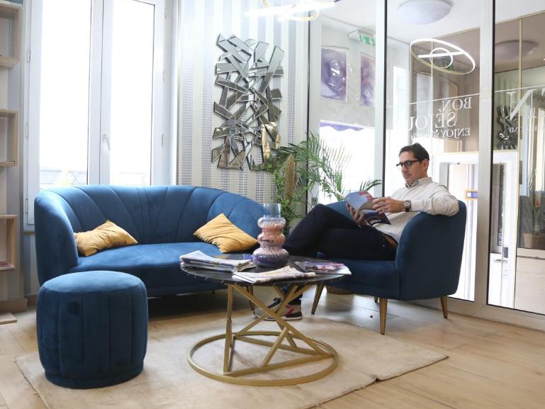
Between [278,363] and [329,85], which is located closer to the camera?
[278,363]

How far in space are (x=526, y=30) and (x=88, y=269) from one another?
129 inches

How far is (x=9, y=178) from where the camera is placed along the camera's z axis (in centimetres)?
347

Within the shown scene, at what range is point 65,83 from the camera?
12.8 ft

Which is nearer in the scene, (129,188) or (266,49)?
(129,188)

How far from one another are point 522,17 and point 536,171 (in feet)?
3.48

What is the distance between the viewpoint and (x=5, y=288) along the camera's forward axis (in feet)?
11.3

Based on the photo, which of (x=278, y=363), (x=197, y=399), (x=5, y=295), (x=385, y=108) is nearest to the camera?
(x=197, y=399)

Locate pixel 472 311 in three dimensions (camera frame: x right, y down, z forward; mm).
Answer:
(1435, 770, 3611)

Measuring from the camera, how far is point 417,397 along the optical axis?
7.02ft

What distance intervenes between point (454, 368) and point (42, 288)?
204cm

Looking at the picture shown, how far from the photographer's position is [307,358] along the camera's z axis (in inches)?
97.2

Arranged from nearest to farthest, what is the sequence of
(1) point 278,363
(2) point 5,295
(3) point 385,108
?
(1) point 278,363 < (2) point 5,295 < (3) point 385,108

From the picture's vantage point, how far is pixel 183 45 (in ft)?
14.2

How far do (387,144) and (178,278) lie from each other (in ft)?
7.33

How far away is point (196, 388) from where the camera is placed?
6.98 ft

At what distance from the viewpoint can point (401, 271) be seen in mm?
3037

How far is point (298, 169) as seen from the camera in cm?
481

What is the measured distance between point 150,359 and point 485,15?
324cm

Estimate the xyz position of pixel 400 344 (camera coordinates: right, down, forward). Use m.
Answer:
(0.73, 0.80, 2.86)

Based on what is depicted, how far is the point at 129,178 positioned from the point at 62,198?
0.89 metres

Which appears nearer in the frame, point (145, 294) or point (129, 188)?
point (145, 294)

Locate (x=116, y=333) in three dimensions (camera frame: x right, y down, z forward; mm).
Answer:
(-683, 564, 2121)
